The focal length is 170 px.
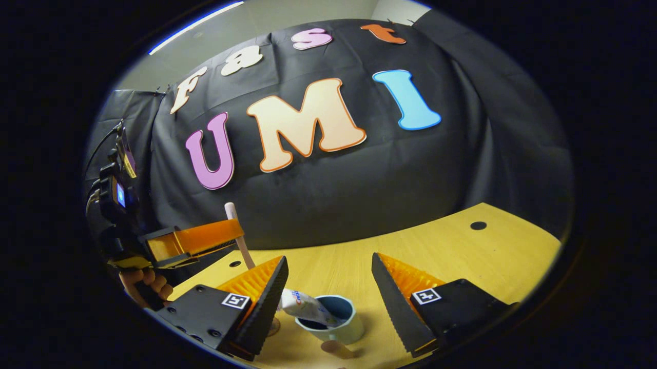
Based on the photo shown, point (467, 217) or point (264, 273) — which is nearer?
point (264, 273)

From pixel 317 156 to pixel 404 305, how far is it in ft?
1.595

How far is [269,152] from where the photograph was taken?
0.508 m

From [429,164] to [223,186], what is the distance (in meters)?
0.750

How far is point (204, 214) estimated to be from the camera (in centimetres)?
56.2

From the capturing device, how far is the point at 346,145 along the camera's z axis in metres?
0.492

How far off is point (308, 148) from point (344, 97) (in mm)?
237

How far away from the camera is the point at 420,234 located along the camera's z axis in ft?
1.383

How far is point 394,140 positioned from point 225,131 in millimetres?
601

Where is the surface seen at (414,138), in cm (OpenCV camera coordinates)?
(28.3, -18.7, 46.7)

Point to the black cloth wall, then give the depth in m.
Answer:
(359, 184), 0.508 m

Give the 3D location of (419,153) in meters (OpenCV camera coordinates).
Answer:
(0.297, -0.131, 0.471)

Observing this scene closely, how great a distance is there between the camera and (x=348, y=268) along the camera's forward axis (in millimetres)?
378

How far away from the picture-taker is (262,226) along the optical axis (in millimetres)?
565

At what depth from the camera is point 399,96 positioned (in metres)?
0.450

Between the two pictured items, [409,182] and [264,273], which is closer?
[264,273]

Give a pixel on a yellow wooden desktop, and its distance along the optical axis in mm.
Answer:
[451,256], 263 mm

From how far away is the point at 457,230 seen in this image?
1.143 ft
